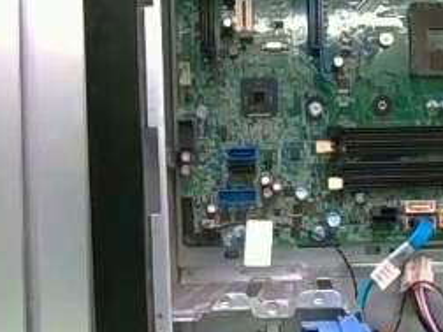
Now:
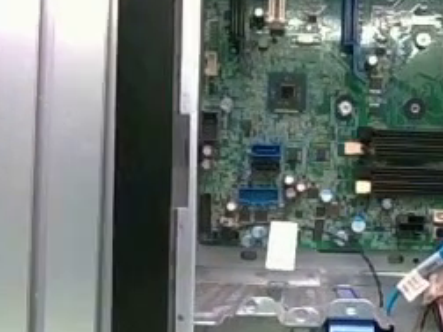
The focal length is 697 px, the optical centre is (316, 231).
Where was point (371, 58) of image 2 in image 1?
[337, 60]
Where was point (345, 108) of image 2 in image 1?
[315, 108]
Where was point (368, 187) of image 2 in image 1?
[340, 183]
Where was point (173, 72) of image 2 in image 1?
[138, 88]
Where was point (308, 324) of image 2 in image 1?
[279, 315]
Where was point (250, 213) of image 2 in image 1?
[230, 214]
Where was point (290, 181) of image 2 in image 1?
[267, 182]
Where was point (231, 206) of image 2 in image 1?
[211, 208]
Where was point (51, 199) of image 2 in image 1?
[41, 211]
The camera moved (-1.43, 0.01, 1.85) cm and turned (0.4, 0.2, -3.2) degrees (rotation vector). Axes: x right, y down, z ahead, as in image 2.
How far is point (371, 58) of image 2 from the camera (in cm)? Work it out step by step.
Match in image 1: (337, 60)
Lens distortion: small
Without the rotation = (337, 60) rotated by (-0.4, -0.2, 3.2) degrees = (344, 67)
Disparity in x = 344 - 371 = -27 px
Pixels from centre = 344 - 316 = 28 px
Depth = (focal length * move right - pixels from centre * move ahead) / disparity = (697 * (-1.43) - 28 * 1.85) / (-27) = (-996.71 - 51.8) / (-27) = -1048.51 / (-27) = 38.8 cm
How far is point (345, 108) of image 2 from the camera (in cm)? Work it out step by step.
Match in image 1: (315, 108)
Lens distortion: small
Without the rotation = (315, 108) rotated by (-0.4, -0.2, 3.2) degrees = (319, 113)
Disparity in x = 319 - 345 = -26 px
Pixels from centre = 319 - 316 = 3 px
Depth = (focal length * move right - pixels from centre * move ahead) / disparity = (697 * (-1.43) - 3 * 1.85) / (-26) = (-996.71 - 5.55) / (-26) = -1002.26 / (-26) = 38.5 cm
